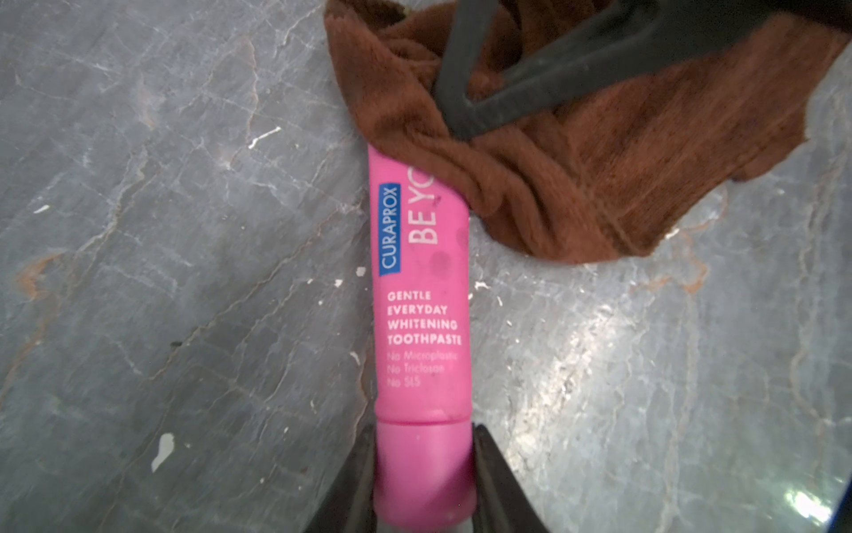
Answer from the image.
[request] Sideways adjustment for the brown terry cloth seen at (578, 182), in cm?
[reply] Right 5.5 cm.
[request] What is the current distance between the fingertips and the pink tube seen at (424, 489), in cm?
[reply] 2.3 cm.
[request] Where is the brown terry cloth vertically relative to where my hand is pointing, in the wrist camera image, in cm?
[reply] Up 6.6 cm.
